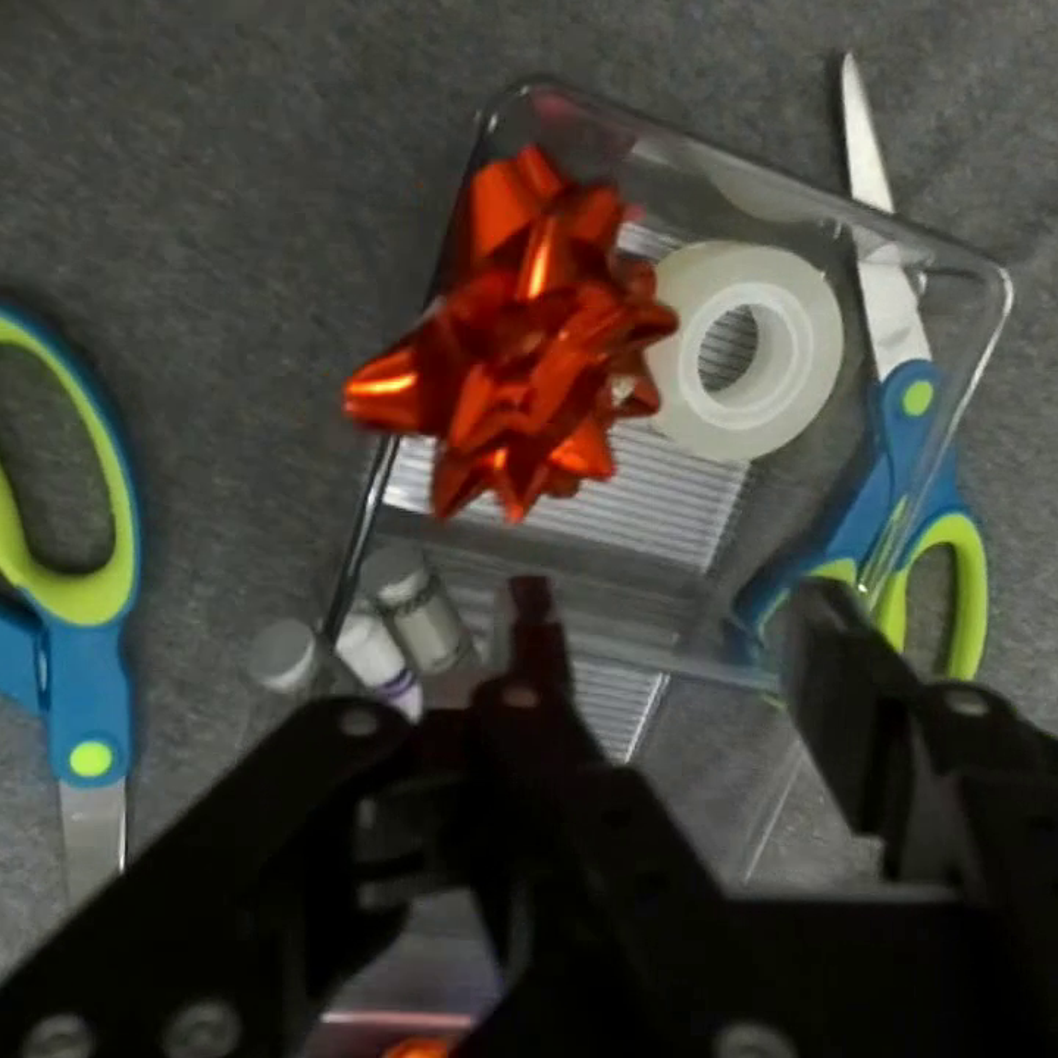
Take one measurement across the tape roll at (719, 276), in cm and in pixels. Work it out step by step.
Real size ≈ 5.3 cm
Opposite edges: (730, 459), (757, 246)
Apparent size = sqrt((757 - 730)^2 + (459 - 246)^2) = 215 px
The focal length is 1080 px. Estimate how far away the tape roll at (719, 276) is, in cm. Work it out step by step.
Depth = focal length * real size / apparent size = 1080 * 5.3 / 215 = 26.6 cm
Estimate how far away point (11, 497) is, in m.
0.246
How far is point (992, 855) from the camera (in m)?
0.092
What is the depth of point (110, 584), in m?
0.253
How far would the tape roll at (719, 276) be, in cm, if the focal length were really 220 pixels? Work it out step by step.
Depth = focal length * real size / apparent size = 220 * 5.3 / 215 = 5.4 cm
